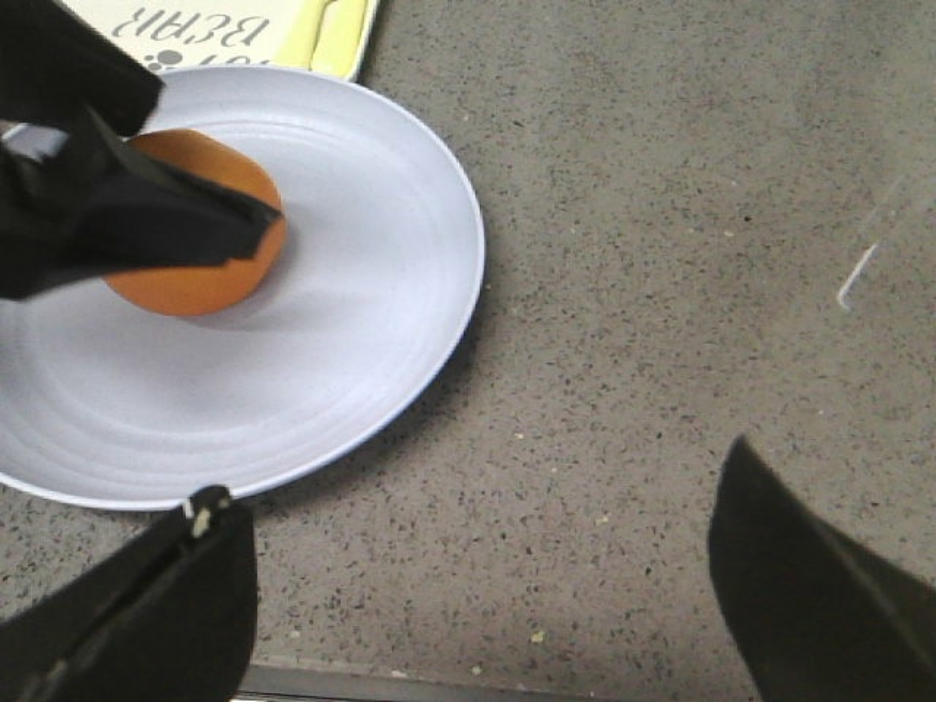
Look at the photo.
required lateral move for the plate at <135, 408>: left
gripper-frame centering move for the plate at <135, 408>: left: 13 cm; down: 5 cm
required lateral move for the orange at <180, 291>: left
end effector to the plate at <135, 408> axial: 15 cm
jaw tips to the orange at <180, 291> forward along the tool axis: 16 cm
